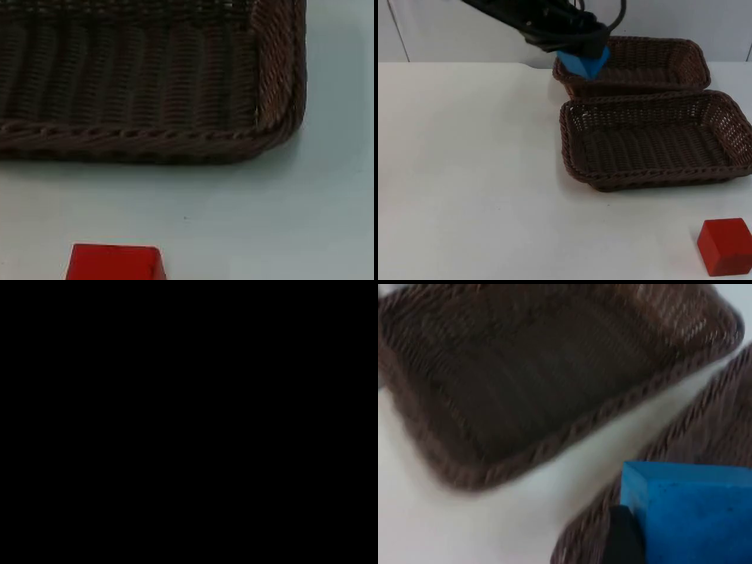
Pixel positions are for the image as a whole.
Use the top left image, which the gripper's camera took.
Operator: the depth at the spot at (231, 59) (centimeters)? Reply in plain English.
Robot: Along the camera's viewing axis, the spot at (231, 59) is 54.7 cm out.
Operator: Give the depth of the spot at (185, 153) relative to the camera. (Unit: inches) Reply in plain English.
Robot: Relative to the camera, the spot at (185, 153) sits at a depth of 17.7 in.
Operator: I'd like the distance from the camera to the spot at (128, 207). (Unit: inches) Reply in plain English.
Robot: The camera sees the spot at (128, 207) at a depth of 19.0 in.
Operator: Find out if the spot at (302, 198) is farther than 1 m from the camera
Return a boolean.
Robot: false
